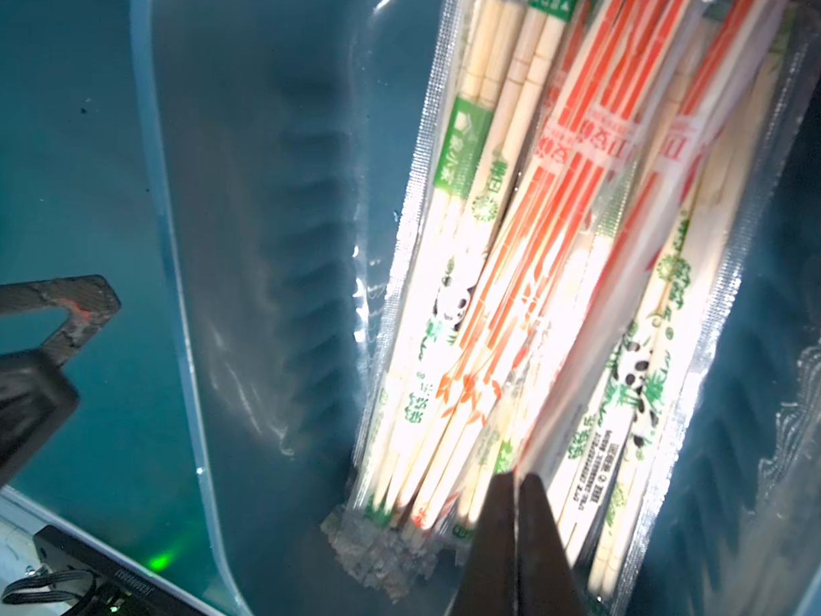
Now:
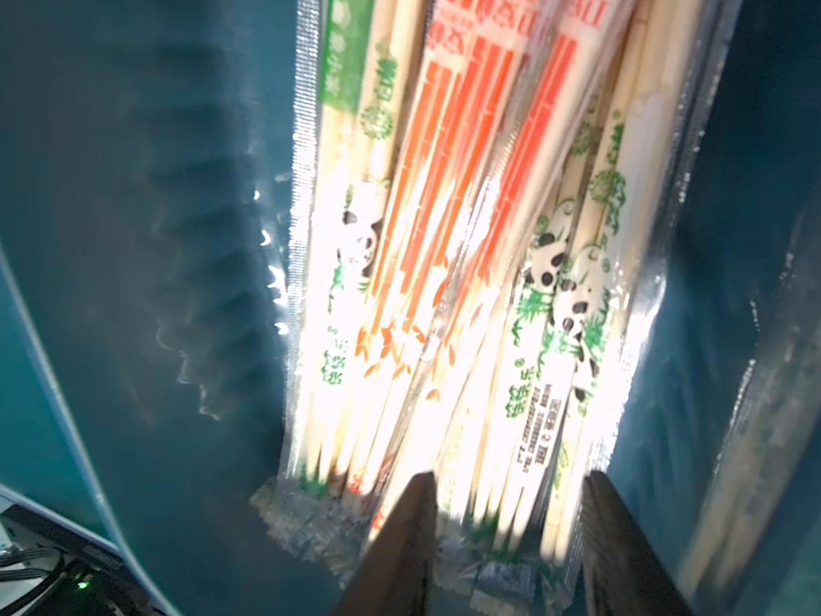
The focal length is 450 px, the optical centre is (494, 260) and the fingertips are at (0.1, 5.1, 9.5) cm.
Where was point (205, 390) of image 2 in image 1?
[293, 424]
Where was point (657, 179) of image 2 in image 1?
[718, 267]
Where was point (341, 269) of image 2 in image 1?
[436, 323]
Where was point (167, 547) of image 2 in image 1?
[253, 566]
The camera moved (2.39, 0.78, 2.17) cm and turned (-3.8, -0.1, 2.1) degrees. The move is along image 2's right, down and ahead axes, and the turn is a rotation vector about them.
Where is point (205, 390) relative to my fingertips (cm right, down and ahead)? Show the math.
In image 1: (293, 424)
Lens distortion: small
Without the rotation = (293, 424) rotated by (3.8, 0.1, -2.1) degrees = (304, 398)
Shift in x = 304 − 205 = 99 px
Pixels from centre = 304 − 494 = -190 px
Depth = (focal length × move right − pixels from centre × move ahead) / shift = (450 × 2.39 − (-190) × 2.17) / 99 = (1075.5 − (-412.3)) / 99 = 1487.8 / 99 = 15.0 cm
Right of the camera ≈ -9.7 cm
Down from the camera ≈ 4.1 cm
Offset = (right, down, depth) − fingertips = (-9.7, 4.1, 15.0) − (0.1, 5.1, 9.5) = (-9.8, -1.0, 5.5) cm
Would closing now pinch that exact spot? no
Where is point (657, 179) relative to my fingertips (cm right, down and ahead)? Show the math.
In image 1: (718, 267)
Lens distortion: small
Without the rotation = (718, 267) rotated by (3.8, 0.1, -2.1) degrees = (719, 229)
Shift in x = 719 − 657 = 62 px
Pixels from centre = 719 − 494 = 225 px
Depth = (focal length × move right − pixels from centre × move ahead) / shift = (450 × 2.39 − 225 × 2.17) / 62 = (1075.5 − 488.25) / 62 = 587.25 / 62 = 9.5 cm
Right of the camera = (x − centre x) × depth / focal length = (657 − 494) × 9.5 / 450 = 3.4 cm
Down from the camera = (y − centre y) × depth / focal length = (179 − 260) × 9.5 / 450 = -1.7 cm
Offset = (right, down, depth) − fingertips = (3.4, -1.7, 9.5) − (0.1, 5.1, 9.5) = (3.3, -6.8, 0.0) cm
Would closing now pinch that exact spot? no
